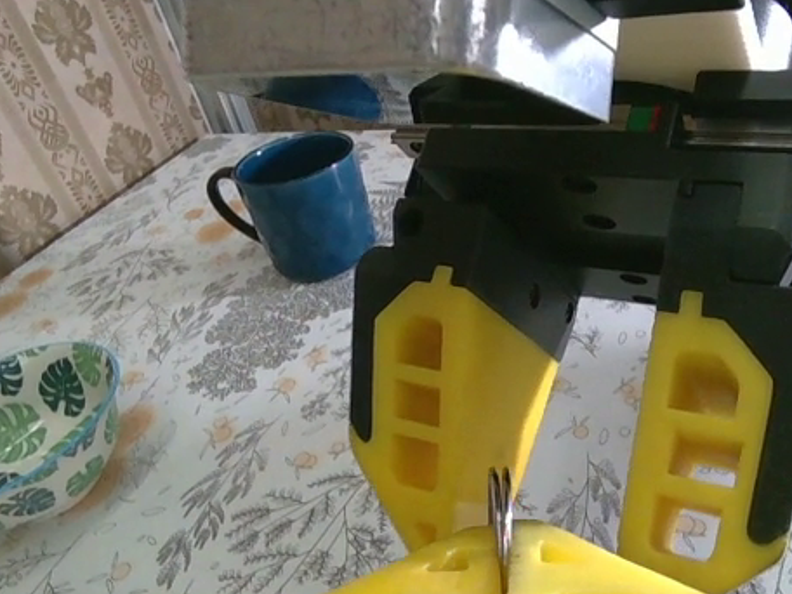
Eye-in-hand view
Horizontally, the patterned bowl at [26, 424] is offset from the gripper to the left.
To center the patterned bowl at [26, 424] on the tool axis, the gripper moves 11.0 inches left and 6.4 inches down.
